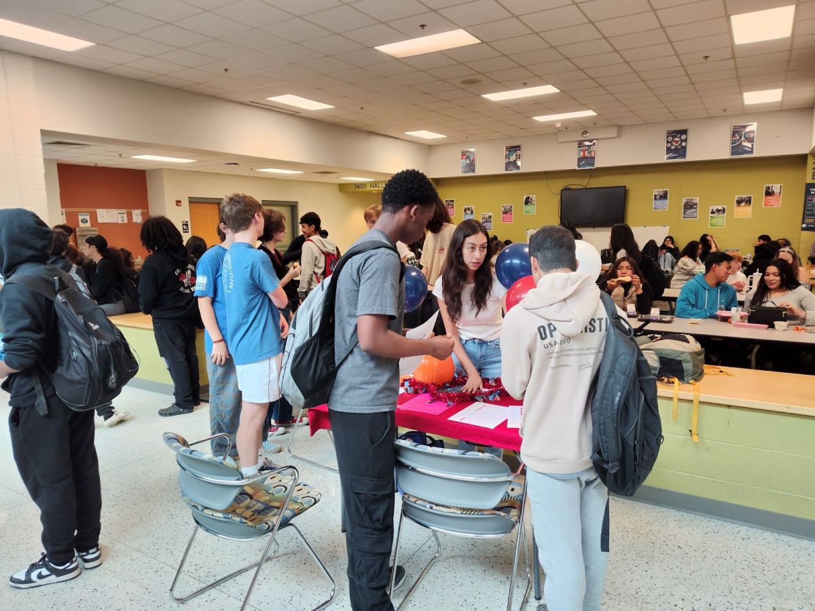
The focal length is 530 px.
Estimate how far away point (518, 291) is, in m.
2.678
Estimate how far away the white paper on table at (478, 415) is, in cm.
220.7
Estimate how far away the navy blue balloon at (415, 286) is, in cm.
366.2
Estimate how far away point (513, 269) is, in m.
3.105
